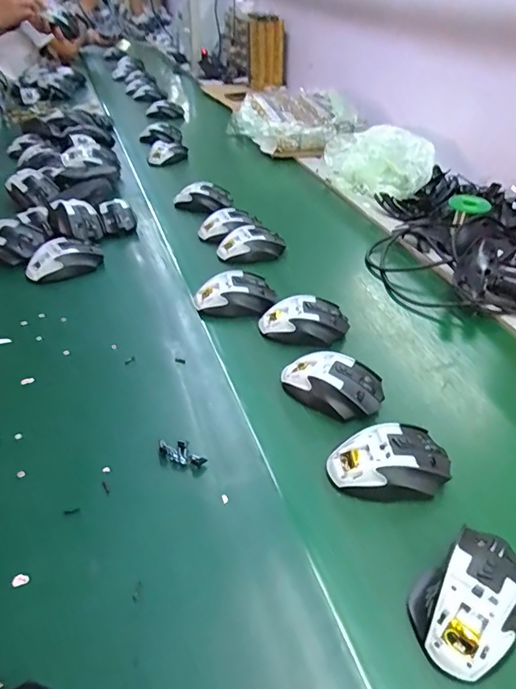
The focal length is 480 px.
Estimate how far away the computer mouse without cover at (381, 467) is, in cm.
47.1
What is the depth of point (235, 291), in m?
0.678
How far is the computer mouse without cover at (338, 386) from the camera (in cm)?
55.2
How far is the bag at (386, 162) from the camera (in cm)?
105.8
